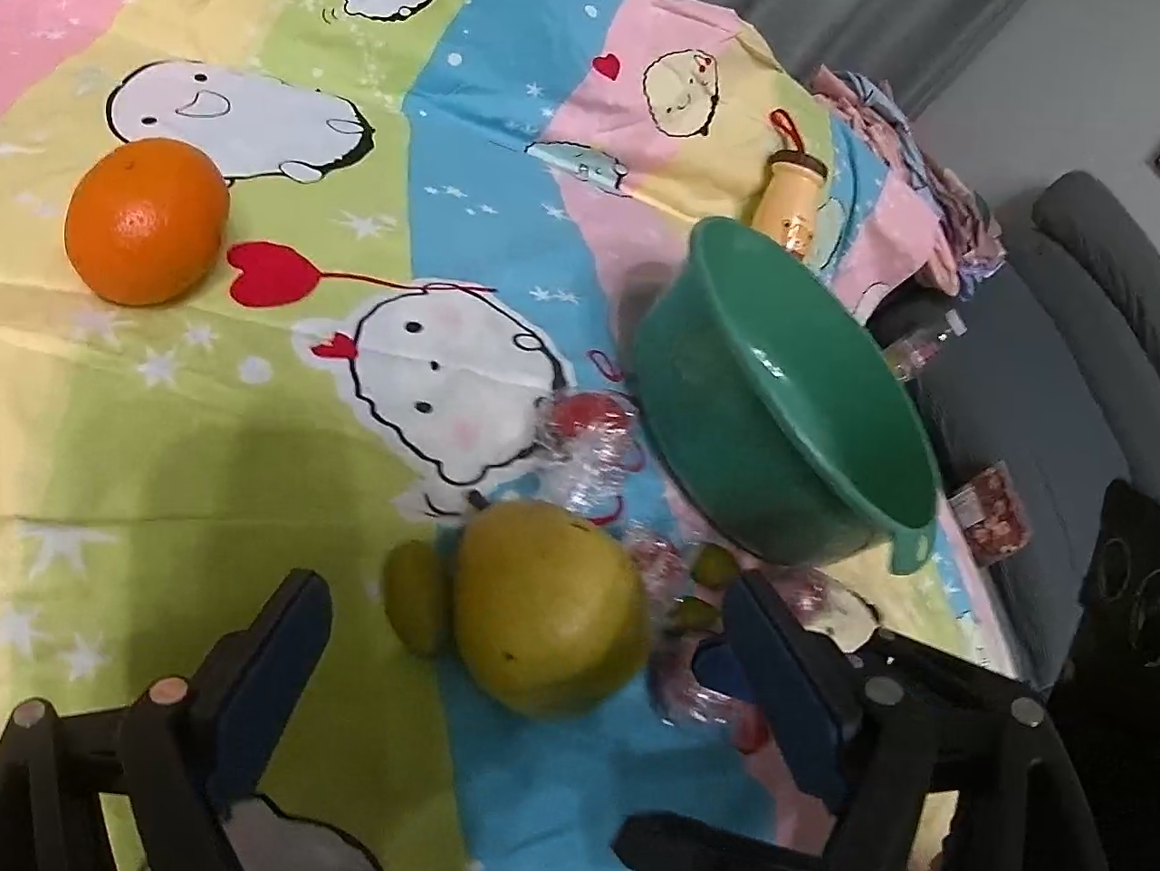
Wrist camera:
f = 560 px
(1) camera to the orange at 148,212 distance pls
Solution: 0.138 metres
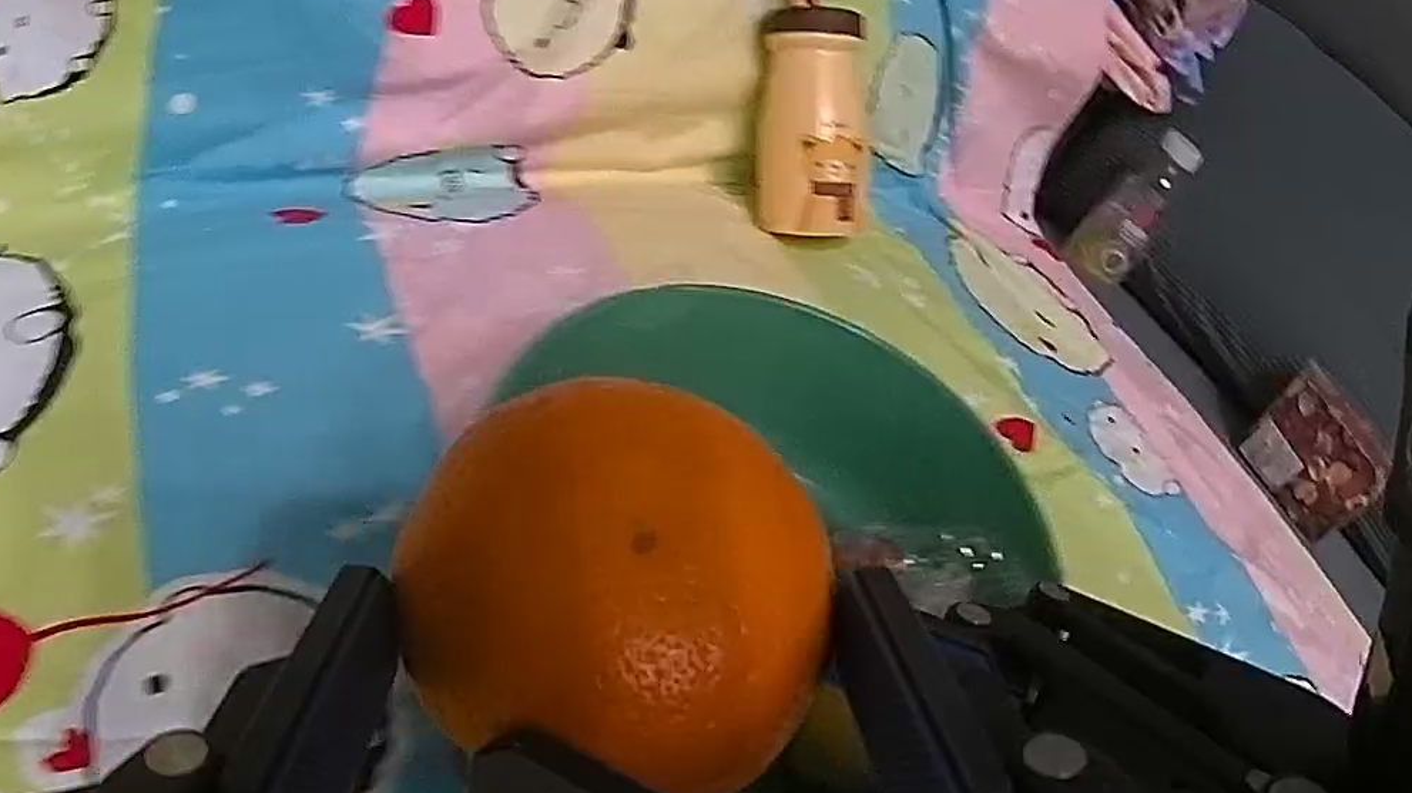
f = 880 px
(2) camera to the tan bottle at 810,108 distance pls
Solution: 0.497 metres
